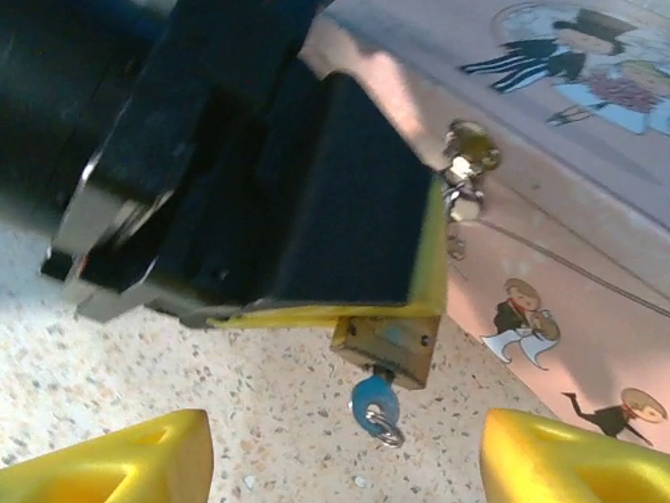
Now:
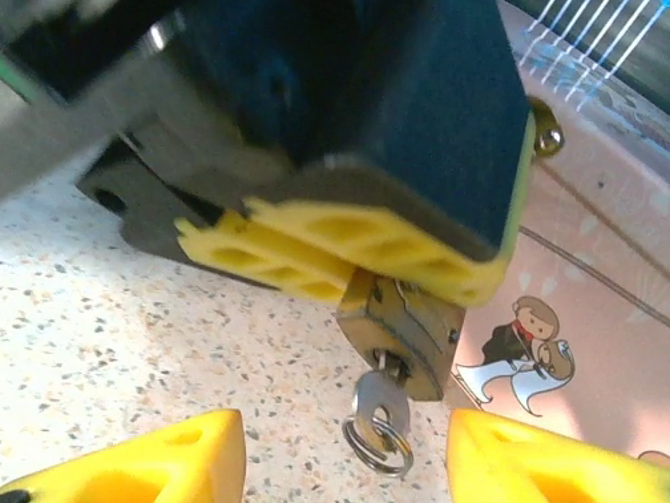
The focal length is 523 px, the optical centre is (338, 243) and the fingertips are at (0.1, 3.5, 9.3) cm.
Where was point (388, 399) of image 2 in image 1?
[380, 395]
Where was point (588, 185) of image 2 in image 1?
[527, 188]
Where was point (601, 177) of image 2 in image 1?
[533, 181]
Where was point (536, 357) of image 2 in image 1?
[531, 324]
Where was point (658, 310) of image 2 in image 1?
[603, 279]
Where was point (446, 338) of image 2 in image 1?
[418, 344]
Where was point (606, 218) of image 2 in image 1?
[547, 212]
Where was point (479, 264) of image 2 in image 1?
[401, 307]
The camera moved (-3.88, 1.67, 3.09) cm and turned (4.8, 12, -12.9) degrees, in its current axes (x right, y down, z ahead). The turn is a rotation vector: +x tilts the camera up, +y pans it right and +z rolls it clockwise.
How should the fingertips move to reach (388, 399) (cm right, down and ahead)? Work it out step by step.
Match in image 1: (380, 395)
Lens distortion: small
Without the rotation = (380, 395) rotated by (-4.8, -12, 12.9) degrees = (229, 439)
Disparity in x = 229 - 388 = -159 px
Pixels from centre = 229 - 338 = -109 px
Depth = (focal length * move right - pixels from centre * move ahead) / disparity = (523 * (-3.88) - (-109) * 3.09) / (-159) = (-2029.24 - (-336.81)) / (-159) = -1692.43 / (-159) = 10.6 cm
Right of the camera = (x - centre x) * depth / focal length = (388 - 338) * 10.6 / 523 = 1.0 cm
Down from the camera = (y - centre y) * depth / focal length = (399 - 243) * 10.6 / 523 = 3.2 cm
Offset = (right, down, depth) - fingertips = (1.0, 3.2, 10.6) - (0.1, 3.5, 9.3) = (0.9, -0.3, 1.3) cm
Between the fingers? maybe
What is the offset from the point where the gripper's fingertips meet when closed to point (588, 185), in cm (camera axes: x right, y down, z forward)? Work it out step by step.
Match in image 1: (527, 188)
Lens distortion: small
Without the rotation = (527, 188) rotated by (-4.8, -12, 12.9) degrees = (413, 263)
Disparity in x = 413 - 588 = -175 px
Pixels from centre = 413 - 338 = 75 px
Depth = (focal length * move right - pixels from centre * move ahead) / disparity = (523 * (-3.88) - 75 * 3.09) / (-175) = (-2029.24 - 231.75) / (-175) = -2260.99 / (-175) = 12.9 cm
Right of the camera = (x - centre x) * depth / focal length = (588 - 338) * 12.9 / 523 = 6.2 cm
Down from the camera = (y - centre y) * depth / focal length = (185 - 243) * 12.9 / 523 = -1.4 cm
Offset = (right, down, depth) - fingertips = (6.2, -1.4, 12.9) - (0.1, 3.5, 9.3) = (6.1, -4.9, 3.6) cm
Between the fingers? no
